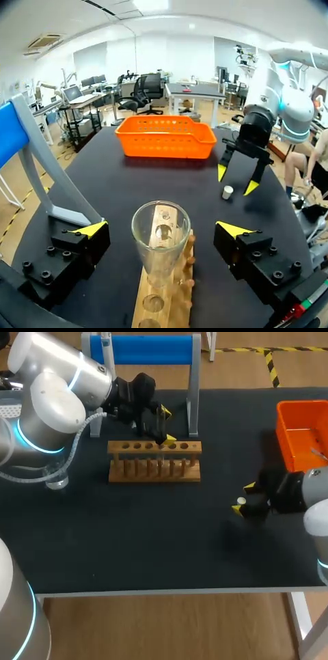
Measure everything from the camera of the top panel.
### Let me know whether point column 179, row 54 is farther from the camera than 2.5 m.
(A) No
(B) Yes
(B) Yes

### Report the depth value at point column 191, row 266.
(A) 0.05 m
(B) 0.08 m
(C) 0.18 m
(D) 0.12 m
(C) 0.18 m

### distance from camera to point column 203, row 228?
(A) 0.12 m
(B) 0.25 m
(B) 0.25 m

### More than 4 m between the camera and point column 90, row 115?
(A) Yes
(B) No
(B) No

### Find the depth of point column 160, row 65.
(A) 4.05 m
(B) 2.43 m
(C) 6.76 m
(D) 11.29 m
(A) 4.05 m

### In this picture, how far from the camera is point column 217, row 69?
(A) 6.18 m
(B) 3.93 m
(B) 3.93 m

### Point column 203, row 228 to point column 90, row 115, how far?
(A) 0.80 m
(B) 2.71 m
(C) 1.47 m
(B) 2.71 m

